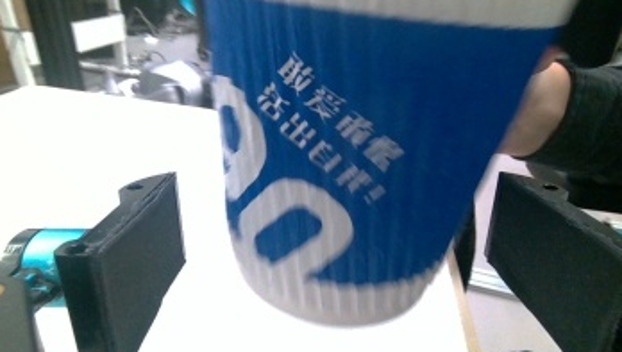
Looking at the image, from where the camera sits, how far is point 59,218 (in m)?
0.297

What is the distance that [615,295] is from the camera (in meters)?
0.075

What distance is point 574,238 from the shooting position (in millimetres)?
87

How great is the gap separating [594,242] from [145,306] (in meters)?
0.101

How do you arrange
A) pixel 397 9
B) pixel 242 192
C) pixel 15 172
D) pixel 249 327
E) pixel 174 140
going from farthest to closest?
pixel 174 140 → pixel 15 172 → pixel 249 327 → pixel 242 192 → pixel 397 9

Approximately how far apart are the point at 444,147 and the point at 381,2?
22 millimetres

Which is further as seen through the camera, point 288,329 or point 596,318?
point 288,329

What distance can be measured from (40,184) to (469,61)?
384 millimetres

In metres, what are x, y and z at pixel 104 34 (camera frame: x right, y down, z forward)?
(-1.161, -0.793, 2.165)

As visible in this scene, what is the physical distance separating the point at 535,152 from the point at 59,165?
0.402 meters

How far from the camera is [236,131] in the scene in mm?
61

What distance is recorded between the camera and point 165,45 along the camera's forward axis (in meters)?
3.159

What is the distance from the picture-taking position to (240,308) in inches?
9.50

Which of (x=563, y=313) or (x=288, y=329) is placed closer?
(x=563, y=313)

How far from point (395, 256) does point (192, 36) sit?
3856mm

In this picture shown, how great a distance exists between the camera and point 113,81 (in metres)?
2.129

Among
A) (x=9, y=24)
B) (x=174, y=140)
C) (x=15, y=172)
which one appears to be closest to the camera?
(x=15, y=172)

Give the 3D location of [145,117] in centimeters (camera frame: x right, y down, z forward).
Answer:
(-20.8, -7.4, 48.4)

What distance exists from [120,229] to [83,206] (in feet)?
0.898

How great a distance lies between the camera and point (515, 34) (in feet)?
0.162

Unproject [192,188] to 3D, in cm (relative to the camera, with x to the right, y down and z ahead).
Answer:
(-10.9, 1.2, 35.2)

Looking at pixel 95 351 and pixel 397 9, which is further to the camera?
pixel 95 351

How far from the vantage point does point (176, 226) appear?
110mm
